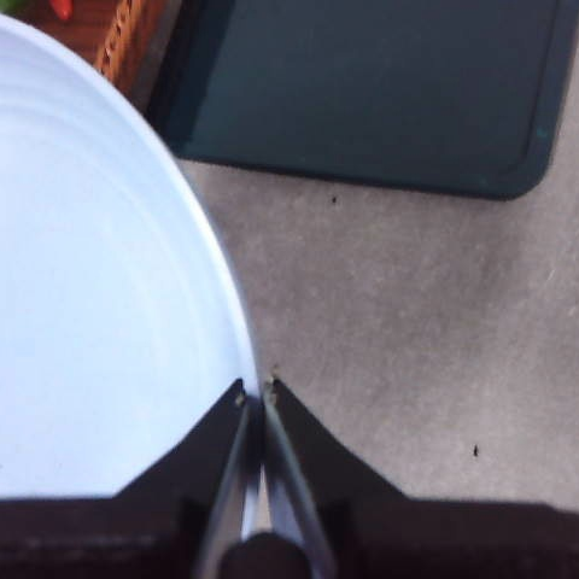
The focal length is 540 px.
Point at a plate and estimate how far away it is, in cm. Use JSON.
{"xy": [19, 278], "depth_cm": 17.7}
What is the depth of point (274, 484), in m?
0.109
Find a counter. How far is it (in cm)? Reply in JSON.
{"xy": [440, 350], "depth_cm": 30.2}
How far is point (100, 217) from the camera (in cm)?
15.8
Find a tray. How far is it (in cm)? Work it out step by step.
Location: (368, 91)
Edges: (151, 100), (563, 100)
Size in the image = 563 - 151 = 412 px
Physical size: about 27.0 cm
Depth = focal length * physical size / size in the image = 540 * 27.0 / 412 = 35.4 cm
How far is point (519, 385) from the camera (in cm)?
28.5
